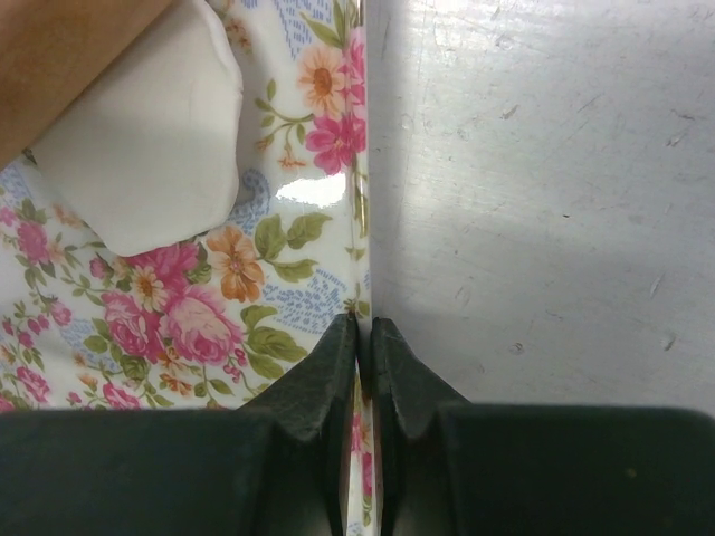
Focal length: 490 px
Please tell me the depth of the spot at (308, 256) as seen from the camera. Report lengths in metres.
0.148 metres

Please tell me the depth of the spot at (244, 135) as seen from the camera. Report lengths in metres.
0.141 metres

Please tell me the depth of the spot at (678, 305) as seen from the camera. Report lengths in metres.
0.117 metres

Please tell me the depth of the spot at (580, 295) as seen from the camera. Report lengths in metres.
0.125 metres

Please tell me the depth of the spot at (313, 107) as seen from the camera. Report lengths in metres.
0.132 metres

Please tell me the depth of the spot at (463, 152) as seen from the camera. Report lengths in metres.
0.123 metres

